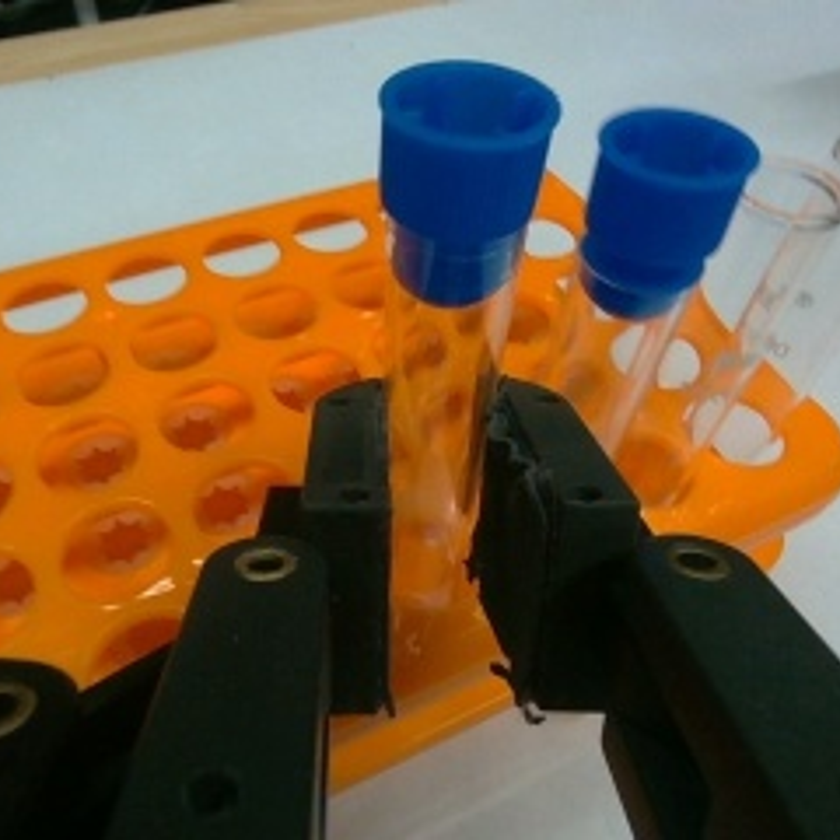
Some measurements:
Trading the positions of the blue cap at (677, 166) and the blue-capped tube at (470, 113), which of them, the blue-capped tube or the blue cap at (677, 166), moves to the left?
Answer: the blue cap
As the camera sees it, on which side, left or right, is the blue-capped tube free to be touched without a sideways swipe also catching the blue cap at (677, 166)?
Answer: left
